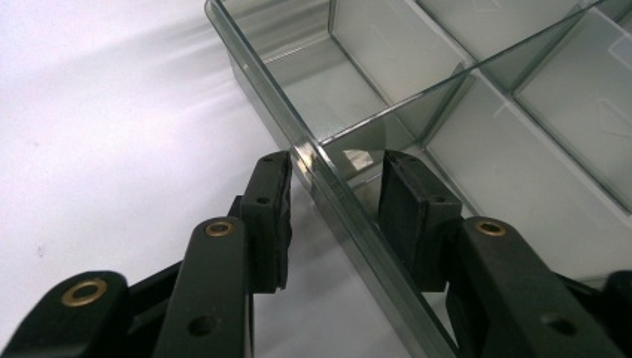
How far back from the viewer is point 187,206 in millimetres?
110

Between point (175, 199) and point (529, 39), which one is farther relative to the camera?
point (175, 199)

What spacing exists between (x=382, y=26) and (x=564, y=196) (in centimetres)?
7.4

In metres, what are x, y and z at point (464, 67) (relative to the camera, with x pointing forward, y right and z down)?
(0.086, 0.040, -0.030)

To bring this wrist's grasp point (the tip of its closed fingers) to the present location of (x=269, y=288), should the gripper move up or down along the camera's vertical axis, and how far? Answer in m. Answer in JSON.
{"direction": "down", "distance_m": 0.019}

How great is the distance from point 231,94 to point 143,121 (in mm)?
35

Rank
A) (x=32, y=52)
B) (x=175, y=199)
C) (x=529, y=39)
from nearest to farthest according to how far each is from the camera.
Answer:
(x=529, y=39), (x=175, y=199), (x=32, y=52)

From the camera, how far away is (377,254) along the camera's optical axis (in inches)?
2.64

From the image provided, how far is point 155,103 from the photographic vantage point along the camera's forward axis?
0.411 feet

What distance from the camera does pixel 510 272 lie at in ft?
0.179

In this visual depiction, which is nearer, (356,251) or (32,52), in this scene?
(356,251)

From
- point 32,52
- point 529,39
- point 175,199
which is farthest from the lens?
point 32,52

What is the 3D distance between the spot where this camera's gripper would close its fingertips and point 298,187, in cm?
1.7

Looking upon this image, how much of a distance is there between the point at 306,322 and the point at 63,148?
106mm

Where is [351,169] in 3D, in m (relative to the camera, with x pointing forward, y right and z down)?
(0.111, 0.013, -0.003)

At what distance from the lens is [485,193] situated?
104 millimetres

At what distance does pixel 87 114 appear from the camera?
0.400ft

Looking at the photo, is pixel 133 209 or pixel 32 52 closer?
pixel 133 209

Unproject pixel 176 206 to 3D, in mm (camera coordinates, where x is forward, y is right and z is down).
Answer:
(109, -47, 10)

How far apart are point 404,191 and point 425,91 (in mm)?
26

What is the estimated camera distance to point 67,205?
10.8cm

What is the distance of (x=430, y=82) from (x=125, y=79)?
11.6 cm

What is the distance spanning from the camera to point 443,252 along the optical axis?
7.3cm

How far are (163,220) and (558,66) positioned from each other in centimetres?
14.5

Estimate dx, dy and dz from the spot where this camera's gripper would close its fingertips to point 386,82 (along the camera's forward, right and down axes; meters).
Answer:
(0.011, 0.017, -0.043)

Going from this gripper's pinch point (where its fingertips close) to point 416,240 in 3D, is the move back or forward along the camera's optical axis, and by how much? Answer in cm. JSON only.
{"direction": "back", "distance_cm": 3.9}

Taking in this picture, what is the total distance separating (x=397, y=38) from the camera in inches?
4.15
